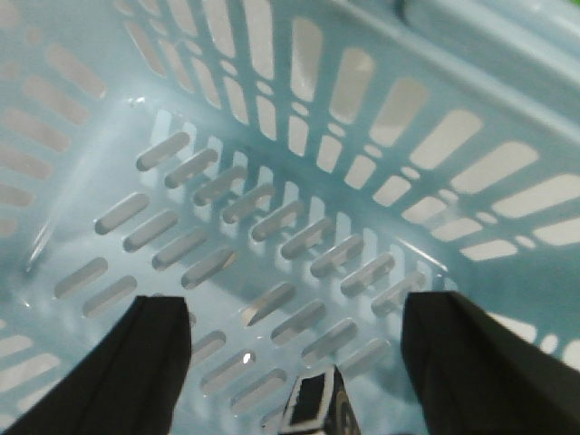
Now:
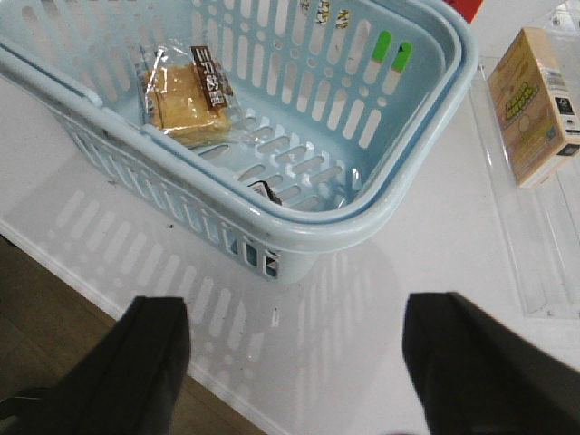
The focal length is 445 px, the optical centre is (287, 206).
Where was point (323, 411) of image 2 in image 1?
out of view
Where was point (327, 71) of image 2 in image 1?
[409, 171]
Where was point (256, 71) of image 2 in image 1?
[265, 122]
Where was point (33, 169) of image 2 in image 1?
out of view
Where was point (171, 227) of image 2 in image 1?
hidden
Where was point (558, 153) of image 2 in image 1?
out of view
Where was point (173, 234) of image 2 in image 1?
hidden
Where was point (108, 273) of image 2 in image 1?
out of view
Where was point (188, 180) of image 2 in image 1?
out of view
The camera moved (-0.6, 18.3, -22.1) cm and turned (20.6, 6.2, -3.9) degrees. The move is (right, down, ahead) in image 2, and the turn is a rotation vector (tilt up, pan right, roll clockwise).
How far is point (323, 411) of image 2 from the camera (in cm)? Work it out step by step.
In image 1: out of view, so can't triangulate
Estimated depth: about 36.3 cm
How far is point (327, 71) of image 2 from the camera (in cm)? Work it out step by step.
In image 1: (409, 171)
Lens distortion: small
With the camera's turn undone = (409, 171) rotated by (-20.6, -6.2, 3.9) degrees = (358, 340)
Shift in y = 340 - 71 = 269 px
Pixels from centre = 340 - 206 = 134 px
Depth = (focal length * move down - pixels from centre * move ahead) / shift = (445 * 18.3 - 134 * (-22.1)) / 269 = (8143.5 - (-2961.4)) / 269 = 11104.9 / 269 = 41.3 cm
